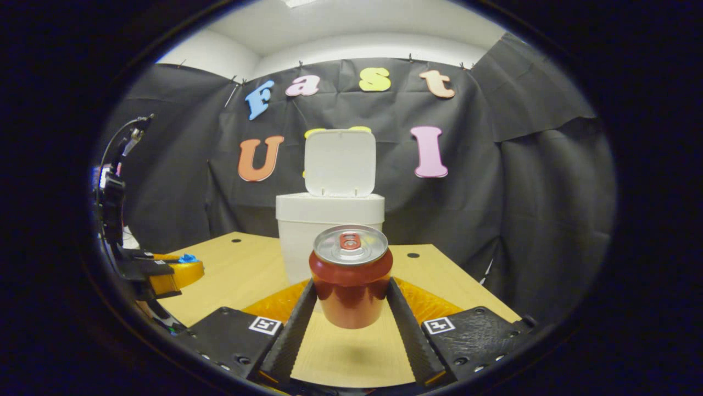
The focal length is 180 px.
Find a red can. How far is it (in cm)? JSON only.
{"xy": [350, 256], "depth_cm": 10.8}
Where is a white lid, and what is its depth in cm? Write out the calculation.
Pixel: (340, 149)
Opposite edges: (304, 163), (375, 163)
Apparent size = 375 - 304 = 71 px
Physical size ≈ 19.6 cm
Distance from the camera = focal length * physical size / apparent size = 180 * 19.6 / 71 = 49.7 cm
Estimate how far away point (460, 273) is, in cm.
47.9
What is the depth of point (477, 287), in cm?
36.5
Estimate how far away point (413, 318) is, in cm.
7.3
